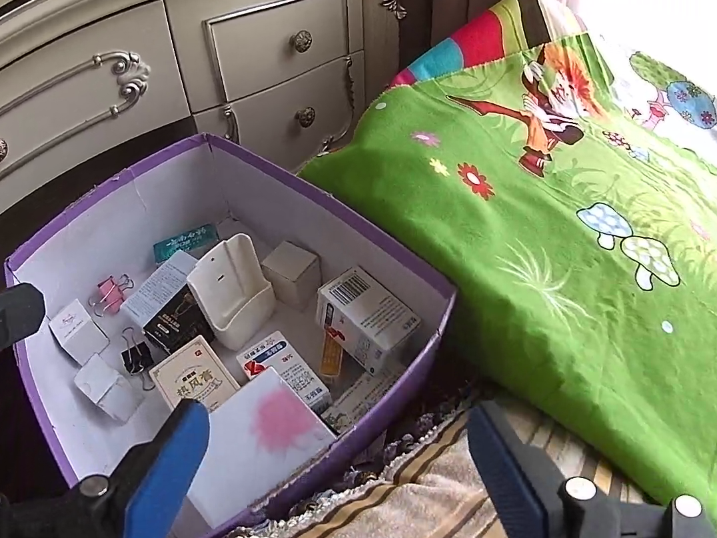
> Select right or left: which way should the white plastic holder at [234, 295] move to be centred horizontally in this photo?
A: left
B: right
B
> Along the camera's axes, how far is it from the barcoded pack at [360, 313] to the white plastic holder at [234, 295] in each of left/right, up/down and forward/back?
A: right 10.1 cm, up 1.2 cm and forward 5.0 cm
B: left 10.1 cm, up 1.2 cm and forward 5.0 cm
B
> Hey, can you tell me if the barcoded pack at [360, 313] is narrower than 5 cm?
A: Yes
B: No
B
